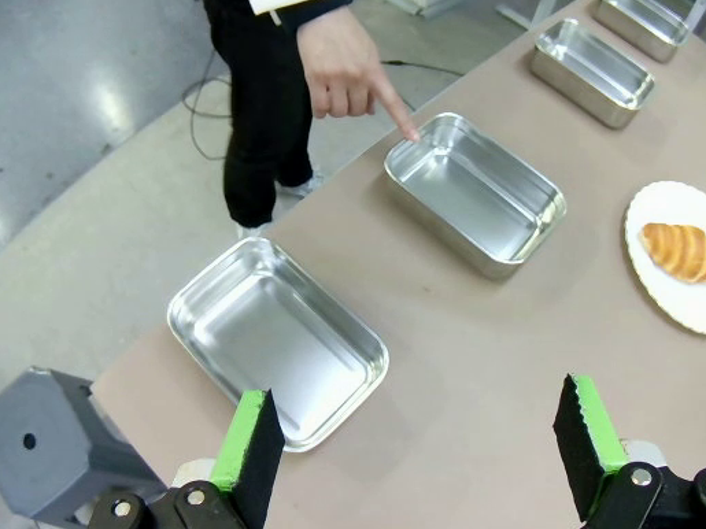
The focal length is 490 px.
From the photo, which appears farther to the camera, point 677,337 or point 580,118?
point 580,118

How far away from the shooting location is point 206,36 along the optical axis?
79.01 inches

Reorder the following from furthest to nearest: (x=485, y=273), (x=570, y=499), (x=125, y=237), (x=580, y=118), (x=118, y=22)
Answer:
(x=118, y=22)
(x=125, y=237)
(x=580, y=118)
(x=485, y=273)
(x=570, y=499)

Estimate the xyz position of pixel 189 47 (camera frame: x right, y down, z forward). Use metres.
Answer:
(-0.724, -0.949, 1.956)

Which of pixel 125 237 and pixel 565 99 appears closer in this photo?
pixel 565 99

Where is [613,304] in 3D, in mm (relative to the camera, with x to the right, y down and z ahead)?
(300, 45, 516)

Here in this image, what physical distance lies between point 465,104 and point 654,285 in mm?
343

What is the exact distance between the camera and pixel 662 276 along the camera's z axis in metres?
0.528

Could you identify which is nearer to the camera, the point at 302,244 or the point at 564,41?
the point at 302,244

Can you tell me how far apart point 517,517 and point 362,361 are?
215 millimetres

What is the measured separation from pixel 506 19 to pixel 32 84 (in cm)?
227.6

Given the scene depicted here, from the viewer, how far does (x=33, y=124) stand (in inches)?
66.89

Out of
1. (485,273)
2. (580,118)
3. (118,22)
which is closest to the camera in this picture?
(485,273)

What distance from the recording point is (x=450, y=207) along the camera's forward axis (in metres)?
0.562

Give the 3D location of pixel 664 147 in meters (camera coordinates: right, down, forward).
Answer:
(0.475, -0.187, 0.644)

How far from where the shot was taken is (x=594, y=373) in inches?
18.80

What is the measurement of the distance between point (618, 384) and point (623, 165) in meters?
0.323

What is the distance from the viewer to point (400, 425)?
44.9 centimetres

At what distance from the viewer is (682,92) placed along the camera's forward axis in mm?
729

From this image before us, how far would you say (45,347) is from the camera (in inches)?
49.63

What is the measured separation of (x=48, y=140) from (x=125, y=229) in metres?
0.633

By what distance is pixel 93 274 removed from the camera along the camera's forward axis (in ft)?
4.537

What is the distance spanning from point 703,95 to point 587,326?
60.7cm
